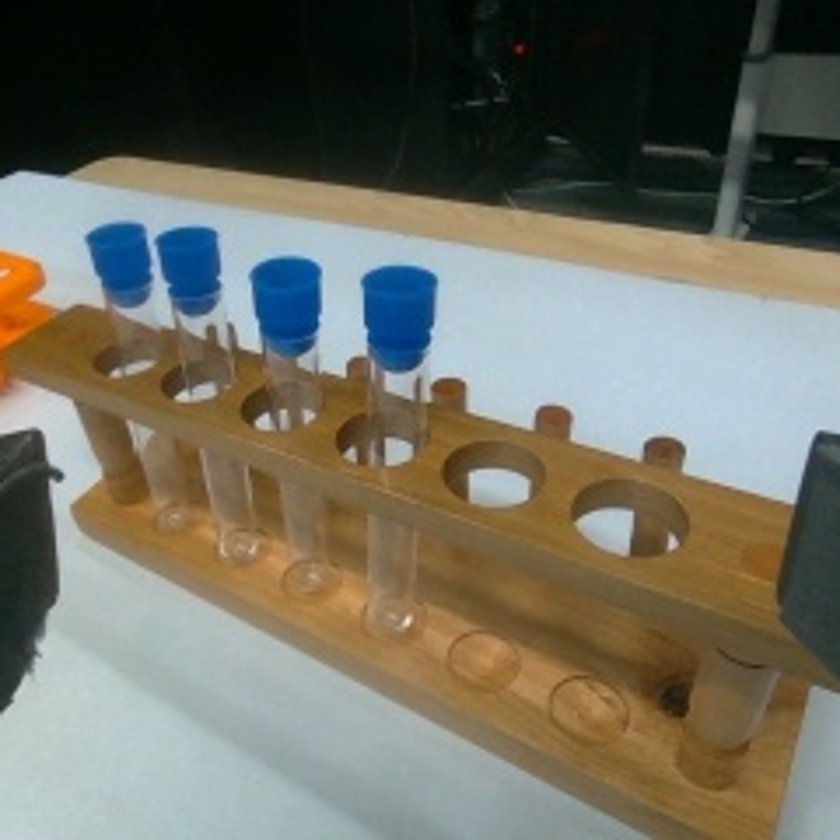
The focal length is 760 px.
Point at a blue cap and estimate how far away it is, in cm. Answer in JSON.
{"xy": [397, 288], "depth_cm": 16.1}
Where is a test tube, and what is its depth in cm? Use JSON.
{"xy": [187, 246], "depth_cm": 19.2}
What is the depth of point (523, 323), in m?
0.37
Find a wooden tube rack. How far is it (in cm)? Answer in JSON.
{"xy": [558, 649], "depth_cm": 21.4}
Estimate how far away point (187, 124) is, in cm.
165.9
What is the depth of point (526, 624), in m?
0.22
